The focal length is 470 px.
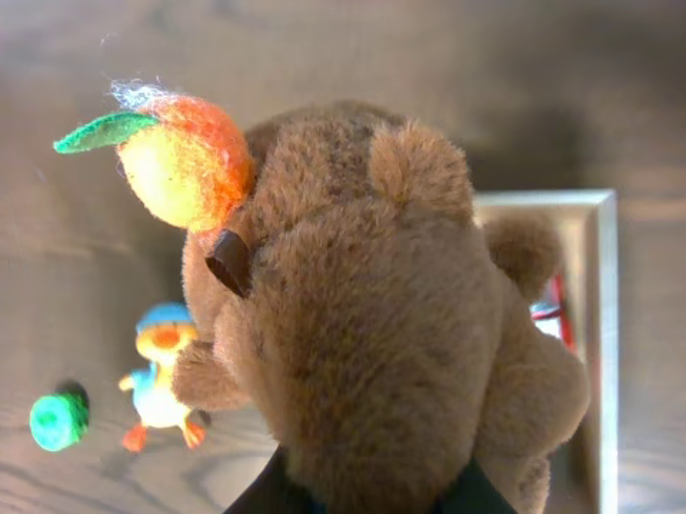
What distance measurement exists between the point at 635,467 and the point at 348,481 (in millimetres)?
342

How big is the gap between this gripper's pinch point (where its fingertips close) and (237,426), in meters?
0.371

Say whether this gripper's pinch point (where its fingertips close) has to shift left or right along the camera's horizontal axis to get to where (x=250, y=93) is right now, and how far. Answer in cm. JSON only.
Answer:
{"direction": "left", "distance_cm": 9.5}

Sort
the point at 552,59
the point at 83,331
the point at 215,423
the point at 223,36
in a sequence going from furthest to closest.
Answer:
the point at 83,331 → the point at 223,36 → the point at 215,423 → the point at 552,59

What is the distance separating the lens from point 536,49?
36.1cm

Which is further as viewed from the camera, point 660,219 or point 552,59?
point 552,59

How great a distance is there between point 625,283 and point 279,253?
1.074 feet

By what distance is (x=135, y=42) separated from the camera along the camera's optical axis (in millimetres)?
522

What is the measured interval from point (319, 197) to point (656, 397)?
0.339 metres

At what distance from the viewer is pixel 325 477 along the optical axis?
6.4 cm

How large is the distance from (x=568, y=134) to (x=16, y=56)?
65.1 centimetres

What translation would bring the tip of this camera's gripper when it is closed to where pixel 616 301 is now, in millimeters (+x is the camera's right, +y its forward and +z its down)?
(193, 229, -2)

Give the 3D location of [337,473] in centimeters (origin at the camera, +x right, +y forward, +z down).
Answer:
(-0.1, 6.5, 3.0)

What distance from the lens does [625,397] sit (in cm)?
31.7

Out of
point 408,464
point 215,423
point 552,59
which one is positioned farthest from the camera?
point 215,423

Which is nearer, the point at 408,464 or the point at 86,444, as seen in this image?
the point at 408,464

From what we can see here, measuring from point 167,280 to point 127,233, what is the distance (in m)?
0.075

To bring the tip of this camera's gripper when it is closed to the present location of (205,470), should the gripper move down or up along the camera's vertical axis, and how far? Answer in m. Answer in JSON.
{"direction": "down", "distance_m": 0.165}

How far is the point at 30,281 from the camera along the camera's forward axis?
21.60 inches

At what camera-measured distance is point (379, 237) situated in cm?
7.3

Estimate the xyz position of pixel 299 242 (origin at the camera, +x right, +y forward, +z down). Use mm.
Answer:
(-7, 76, -2)

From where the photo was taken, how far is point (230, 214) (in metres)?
0.085

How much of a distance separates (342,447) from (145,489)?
0.481 meters

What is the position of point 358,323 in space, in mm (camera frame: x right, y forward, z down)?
(2, 70, 10)

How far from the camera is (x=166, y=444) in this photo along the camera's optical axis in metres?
0.459

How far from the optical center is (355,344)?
6.9 cm

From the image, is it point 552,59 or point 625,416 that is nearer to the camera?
point 625,416
